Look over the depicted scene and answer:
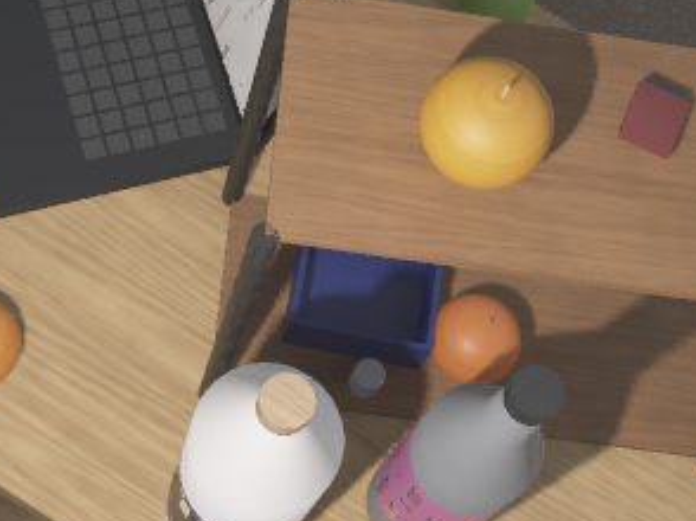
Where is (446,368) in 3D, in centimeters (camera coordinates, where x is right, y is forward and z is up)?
(7.0, 113.8, -7.7)

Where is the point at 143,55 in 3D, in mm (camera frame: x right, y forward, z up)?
(-159, 1215, 159)

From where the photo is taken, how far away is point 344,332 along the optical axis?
1.12 meters

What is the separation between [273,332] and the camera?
1.16 metres

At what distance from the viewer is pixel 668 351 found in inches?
47.73

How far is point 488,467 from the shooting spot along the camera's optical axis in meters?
0.93

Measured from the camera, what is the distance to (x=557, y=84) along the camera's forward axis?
0.91 meters

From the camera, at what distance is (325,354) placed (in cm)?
116.3

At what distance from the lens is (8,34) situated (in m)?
1.20

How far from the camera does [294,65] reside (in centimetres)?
88.9
